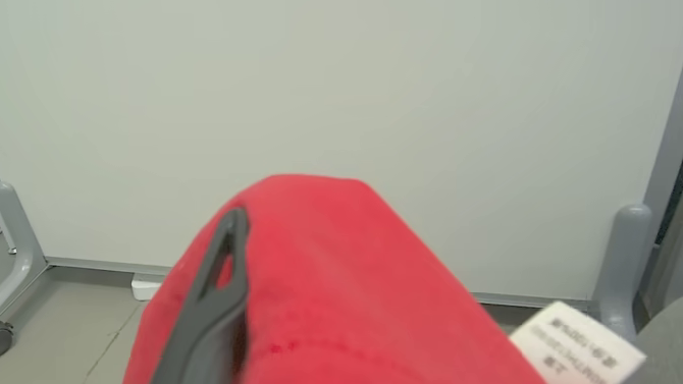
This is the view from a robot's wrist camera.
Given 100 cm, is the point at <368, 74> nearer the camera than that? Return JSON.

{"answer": true}

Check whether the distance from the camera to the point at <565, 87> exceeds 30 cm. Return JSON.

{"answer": true}

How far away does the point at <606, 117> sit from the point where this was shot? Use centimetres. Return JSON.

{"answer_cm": 62.2}

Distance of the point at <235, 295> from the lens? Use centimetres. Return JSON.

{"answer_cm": 7.9}

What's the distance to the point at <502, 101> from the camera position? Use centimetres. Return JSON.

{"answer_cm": 62.6}

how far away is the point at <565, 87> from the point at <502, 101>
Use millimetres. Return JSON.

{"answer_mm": 67}

